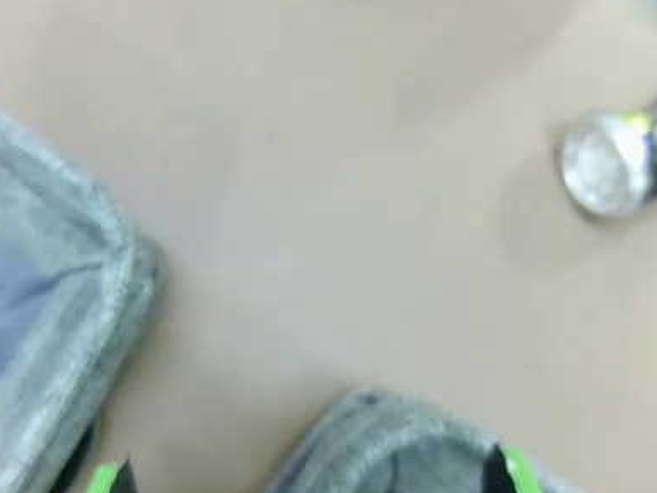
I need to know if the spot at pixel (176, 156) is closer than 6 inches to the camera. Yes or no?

No.

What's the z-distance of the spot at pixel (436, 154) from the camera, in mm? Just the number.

281

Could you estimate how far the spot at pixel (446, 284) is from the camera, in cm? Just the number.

27.1

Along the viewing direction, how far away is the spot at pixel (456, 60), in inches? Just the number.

11.5

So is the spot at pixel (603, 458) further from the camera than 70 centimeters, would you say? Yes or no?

No.

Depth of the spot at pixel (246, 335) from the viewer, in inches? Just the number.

9.9

